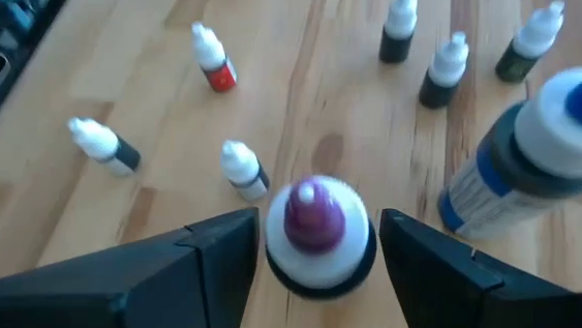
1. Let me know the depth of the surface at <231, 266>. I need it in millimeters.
75
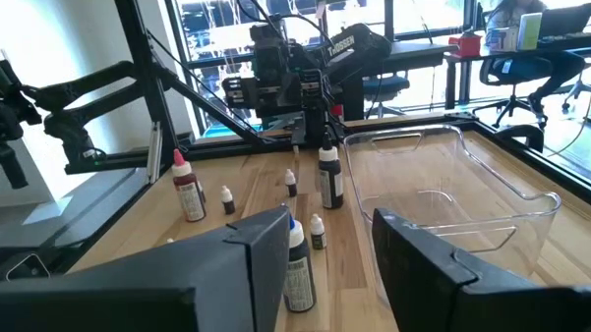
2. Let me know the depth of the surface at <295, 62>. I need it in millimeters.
658
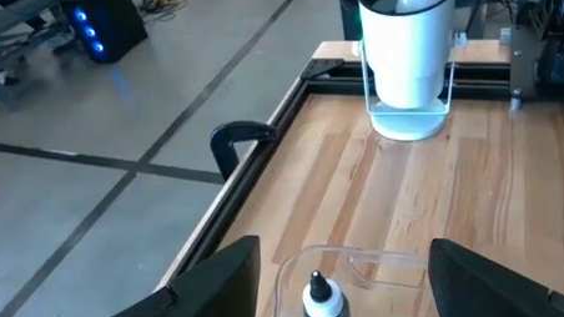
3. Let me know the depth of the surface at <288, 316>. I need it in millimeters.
384
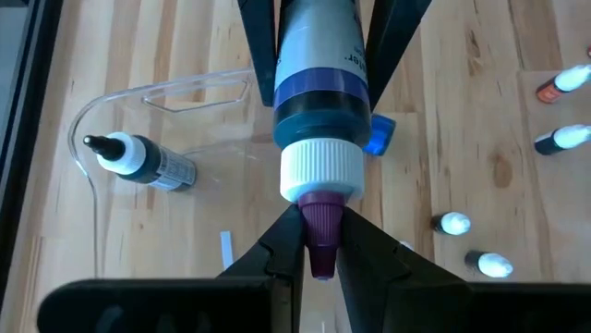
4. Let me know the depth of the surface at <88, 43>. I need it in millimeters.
340
